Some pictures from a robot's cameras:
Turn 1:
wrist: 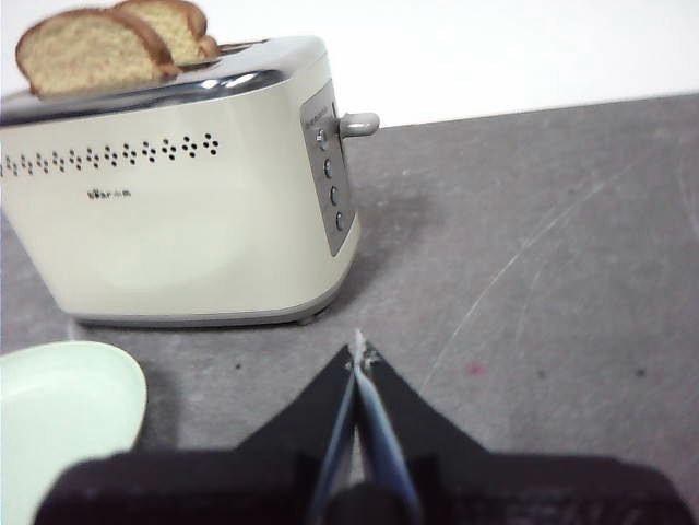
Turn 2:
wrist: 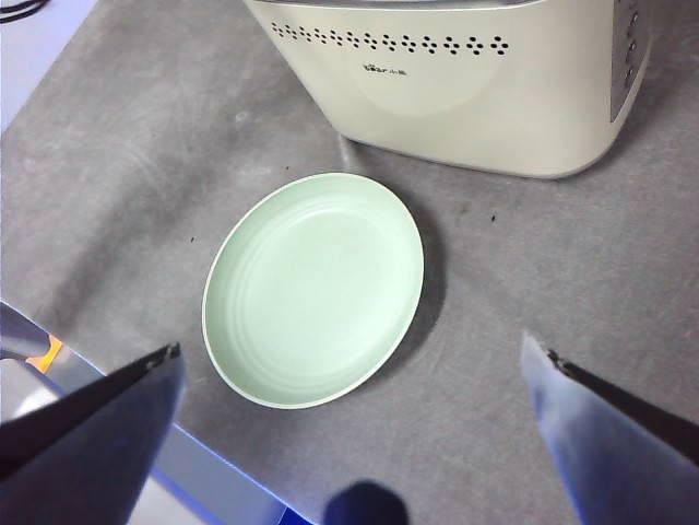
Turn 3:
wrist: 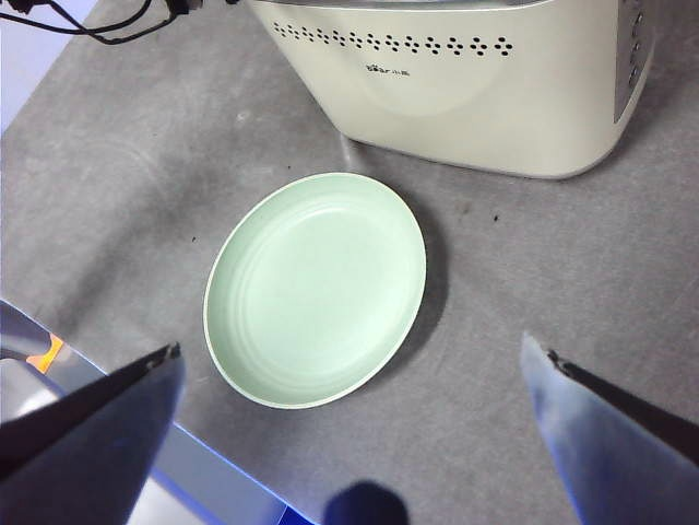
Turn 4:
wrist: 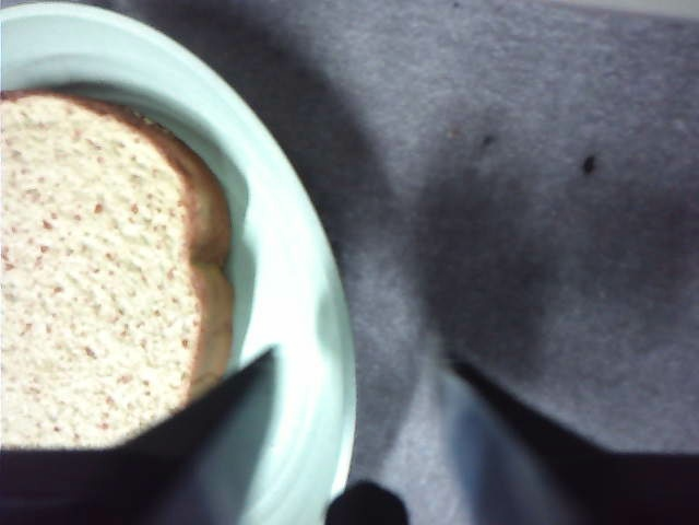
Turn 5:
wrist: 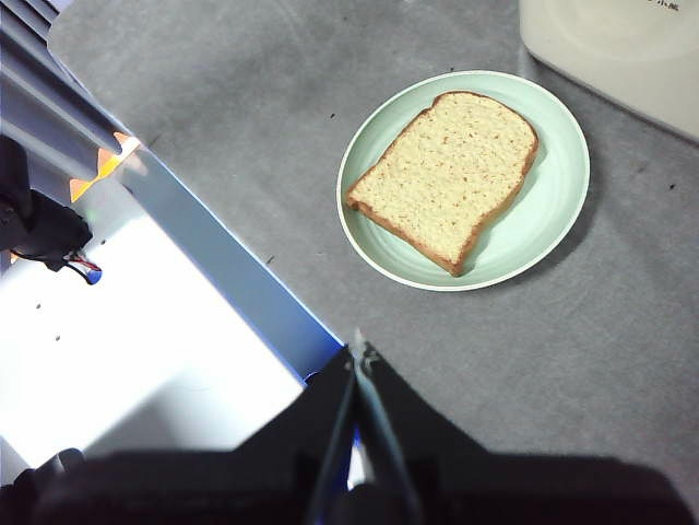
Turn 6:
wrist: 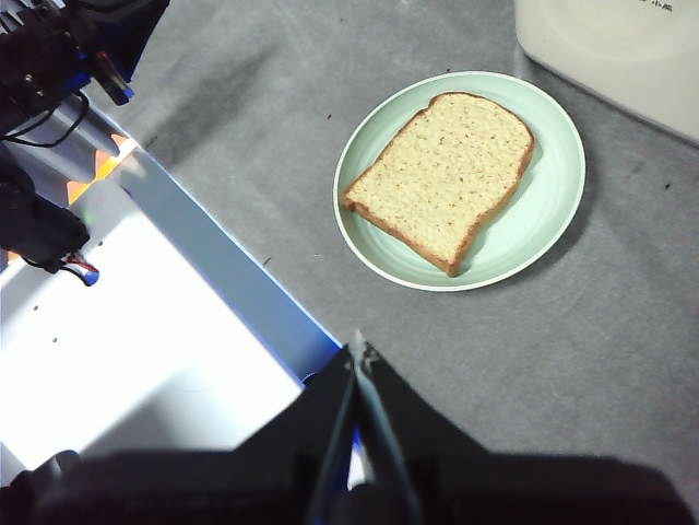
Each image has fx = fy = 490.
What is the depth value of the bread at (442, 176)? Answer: 40.1 centimeters
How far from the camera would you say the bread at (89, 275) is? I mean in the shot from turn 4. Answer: 15.2 centimeters
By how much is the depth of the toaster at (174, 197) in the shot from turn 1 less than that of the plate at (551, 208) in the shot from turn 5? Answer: 7.2 centimeters
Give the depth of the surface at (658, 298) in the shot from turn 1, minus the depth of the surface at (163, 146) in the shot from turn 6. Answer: -20.9 centimeters
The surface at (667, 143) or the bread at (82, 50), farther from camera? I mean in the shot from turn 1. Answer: the surface at (667, 143)
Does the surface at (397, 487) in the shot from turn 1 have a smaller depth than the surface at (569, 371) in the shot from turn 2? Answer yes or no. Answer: yes
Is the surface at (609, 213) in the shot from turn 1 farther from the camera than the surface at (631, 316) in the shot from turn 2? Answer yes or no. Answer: yes
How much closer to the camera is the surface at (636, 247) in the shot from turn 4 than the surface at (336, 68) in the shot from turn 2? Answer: 22.2 centimeters
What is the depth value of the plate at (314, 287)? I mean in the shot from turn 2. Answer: 41.1 centimeters
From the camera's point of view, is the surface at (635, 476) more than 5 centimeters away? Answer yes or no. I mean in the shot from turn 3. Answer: yes
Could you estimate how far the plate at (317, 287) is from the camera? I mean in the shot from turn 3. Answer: 41.0 centimeters
